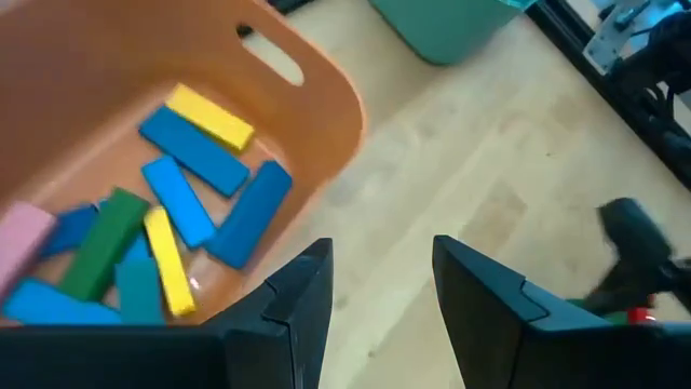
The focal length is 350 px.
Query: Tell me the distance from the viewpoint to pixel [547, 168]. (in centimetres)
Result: 45.2 cm
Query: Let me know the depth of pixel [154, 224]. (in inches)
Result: 9.7 in
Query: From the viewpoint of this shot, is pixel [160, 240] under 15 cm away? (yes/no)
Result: no
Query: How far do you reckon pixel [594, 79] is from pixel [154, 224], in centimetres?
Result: 62.9 cm
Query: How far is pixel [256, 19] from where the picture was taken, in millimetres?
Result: 234 mm
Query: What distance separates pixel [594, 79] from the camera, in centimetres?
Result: 53.7 cm
